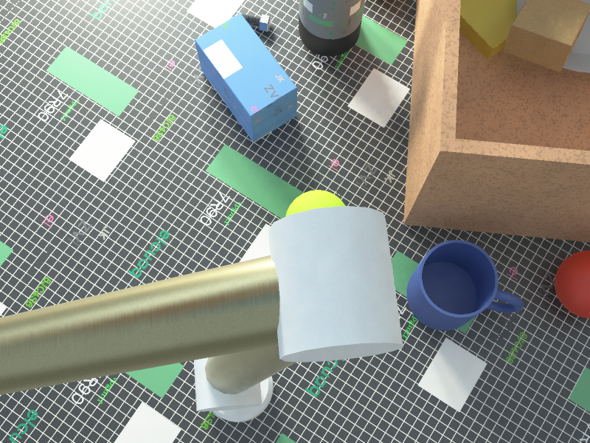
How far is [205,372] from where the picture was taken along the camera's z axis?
0.63 m

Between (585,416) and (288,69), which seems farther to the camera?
(288,69)

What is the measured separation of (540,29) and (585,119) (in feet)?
0.46

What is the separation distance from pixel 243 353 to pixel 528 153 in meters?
0.32

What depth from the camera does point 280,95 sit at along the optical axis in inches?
32.22

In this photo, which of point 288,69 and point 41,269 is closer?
point 41,269

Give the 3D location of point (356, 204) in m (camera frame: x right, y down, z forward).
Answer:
(0.071, -0.020, 0.860)

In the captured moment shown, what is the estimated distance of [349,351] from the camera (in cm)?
33.3

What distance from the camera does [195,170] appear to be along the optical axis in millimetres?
871

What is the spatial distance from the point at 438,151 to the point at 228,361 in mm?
268

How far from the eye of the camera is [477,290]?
820mm

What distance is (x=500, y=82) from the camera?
902 mm

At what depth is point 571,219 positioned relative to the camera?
2.558 feet

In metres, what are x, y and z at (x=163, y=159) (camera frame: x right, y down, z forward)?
(-0.154, -0.073, 0.875)

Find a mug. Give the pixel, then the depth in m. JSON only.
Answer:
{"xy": [456, 286], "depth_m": 0.828}

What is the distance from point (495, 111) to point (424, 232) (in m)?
0.18

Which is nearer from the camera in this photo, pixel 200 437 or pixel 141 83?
pixel 200 437

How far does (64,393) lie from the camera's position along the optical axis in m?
0.80
